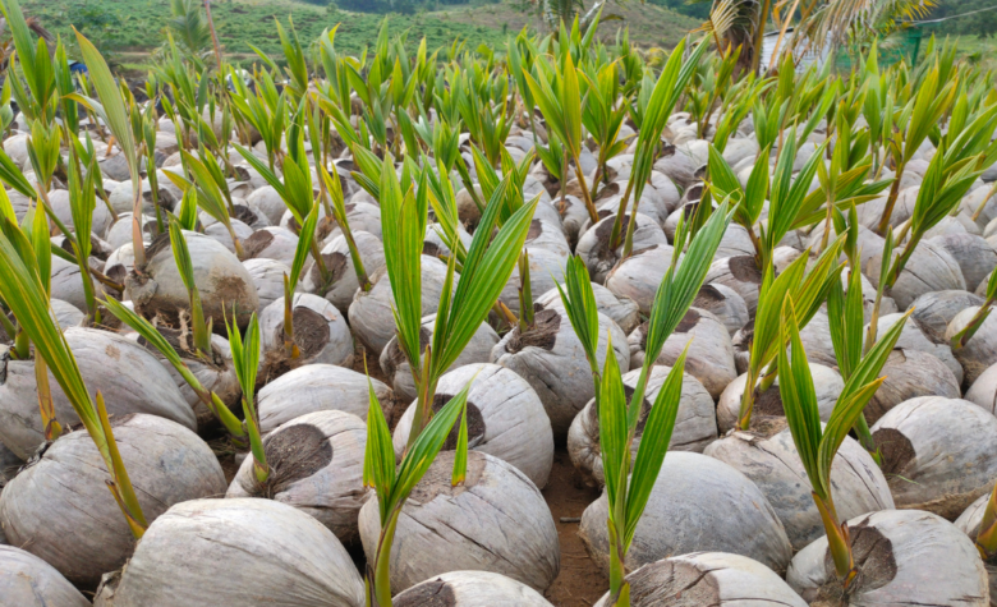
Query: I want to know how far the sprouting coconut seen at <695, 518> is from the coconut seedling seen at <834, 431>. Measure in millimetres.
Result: 232 millimetres
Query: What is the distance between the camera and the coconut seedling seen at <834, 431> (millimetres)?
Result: 702 millimetres
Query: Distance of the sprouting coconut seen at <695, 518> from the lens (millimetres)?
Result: 878 millimetres
